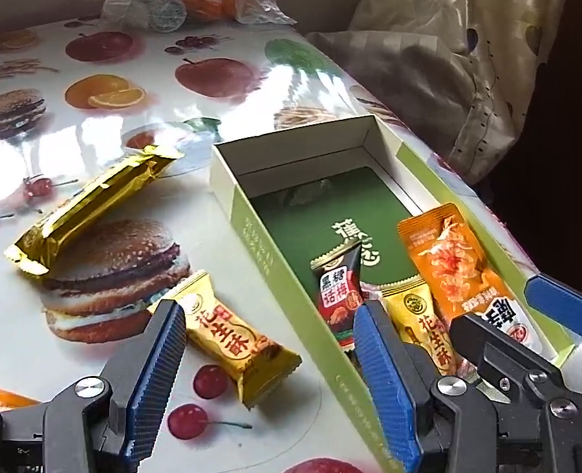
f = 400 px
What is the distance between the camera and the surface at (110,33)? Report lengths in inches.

~16.3 inches

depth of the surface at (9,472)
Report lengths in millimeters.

~58 millimeters

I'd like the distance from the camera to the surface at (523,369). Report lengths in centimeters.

~12.3 centimeters

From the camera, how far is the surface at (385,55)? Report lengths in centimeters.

~60.8 centimeters

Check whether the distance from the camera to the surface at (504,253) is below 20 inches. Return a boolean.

true

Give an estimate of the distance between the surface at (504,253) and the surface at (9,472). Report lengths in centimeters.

~28.6 centimeters

